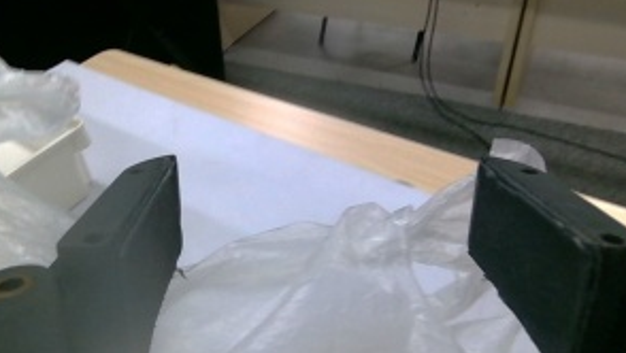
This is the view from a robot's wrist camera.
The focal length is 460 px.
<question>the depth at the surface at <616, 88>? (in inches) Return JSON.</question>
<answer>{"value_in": 62.5}</answer>
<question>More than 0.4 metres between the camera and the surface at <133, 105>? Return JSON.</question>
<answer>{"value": true}</answer>
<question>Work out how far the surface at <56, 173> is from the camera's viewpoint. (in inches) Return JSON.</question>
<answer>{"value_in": 15.9}</answer>
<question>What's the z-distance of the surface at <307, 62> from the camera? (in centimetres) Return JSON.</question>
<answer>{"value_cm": 188.6}</answer>
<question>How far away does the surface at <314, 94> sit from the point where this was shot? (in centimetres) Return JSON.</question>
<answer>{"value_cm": 171.8}</answer>
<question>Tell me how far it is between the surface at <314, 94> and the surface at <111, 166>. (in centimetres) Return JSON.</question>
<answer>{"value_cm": 129.0}</answer>
